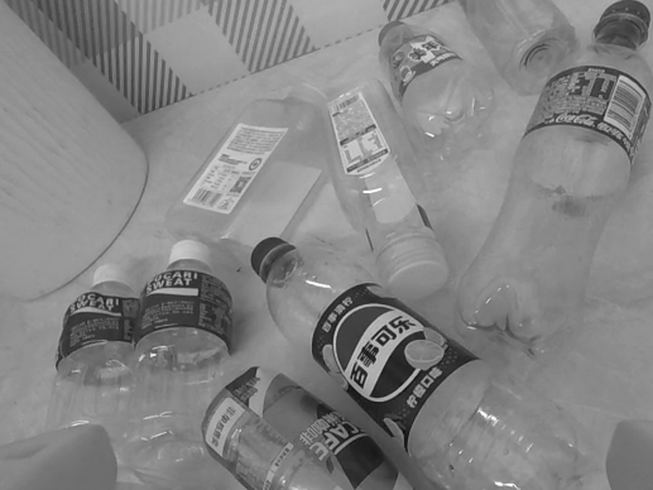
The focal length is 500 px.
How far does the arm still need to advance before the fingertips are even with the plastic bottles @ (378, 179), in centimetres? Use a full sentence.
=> Ignoring sideways offset, the plastic bottles @ (378, 179) are ahead of the fingertips along the approach axis by 23.3 cm.
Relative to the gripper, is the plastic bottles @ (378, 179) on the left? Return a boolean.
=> False
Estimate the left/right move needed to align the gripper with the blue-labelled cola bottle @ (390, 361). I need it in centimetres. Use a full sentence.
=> Laterally, the blue-labelled cola bottle @ (390, 361) lies away from the gripper tips by 1.6 cm right.
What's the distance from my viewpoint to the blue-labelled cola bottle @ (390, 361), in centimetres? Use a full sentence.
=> In this image, the depth of the blue-labelled cola bottle @ (390, 361) is roughly 23.4 cm.
